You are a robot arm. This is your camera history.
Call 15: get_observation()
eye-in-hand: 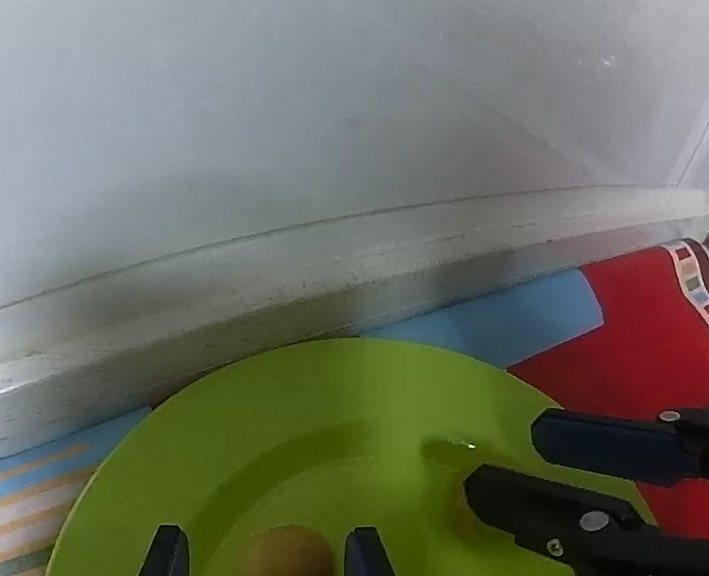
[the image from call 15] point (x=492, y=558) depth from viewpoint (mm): 156
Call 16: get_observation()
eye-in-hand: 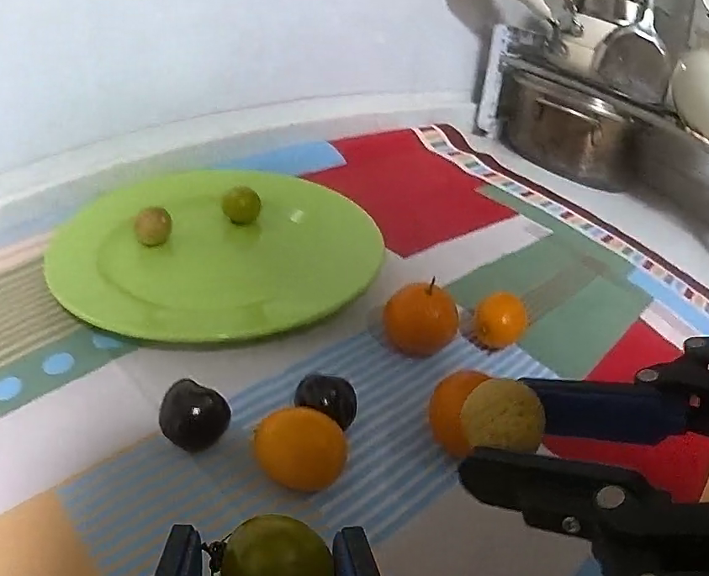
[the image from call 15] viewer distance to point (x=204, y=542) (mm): 134
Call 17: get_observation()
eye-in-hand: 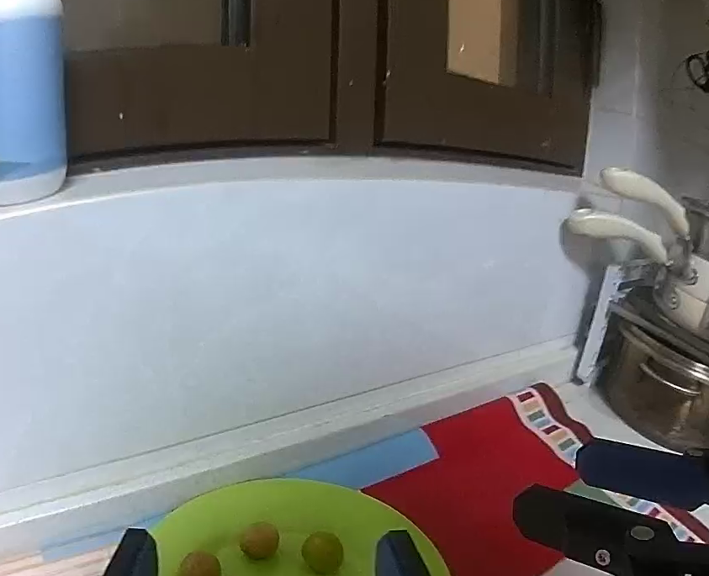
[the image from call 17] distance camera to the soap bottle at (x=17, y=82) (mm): 219
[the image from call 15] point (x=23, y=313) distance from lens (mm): 129
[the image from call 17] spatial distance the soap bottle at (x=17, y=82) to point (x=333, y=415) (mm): 338
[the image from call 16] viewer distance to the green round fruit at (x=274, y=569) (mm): 99
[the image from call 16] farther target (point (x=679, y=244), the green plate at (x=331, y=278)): point (x=679, y=244)
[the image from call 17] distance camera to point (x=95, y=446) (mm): 304
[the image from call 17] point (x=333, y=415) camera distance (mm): 418
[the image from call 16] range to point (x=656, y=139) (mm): 691
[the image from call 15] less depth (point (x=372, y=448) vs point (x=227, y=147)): point (x=227, y=147)
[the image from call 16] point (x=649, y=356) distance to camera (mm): 320
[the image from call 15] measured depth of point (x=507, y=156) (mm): 212
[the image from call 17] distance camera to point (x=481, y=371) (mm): 522
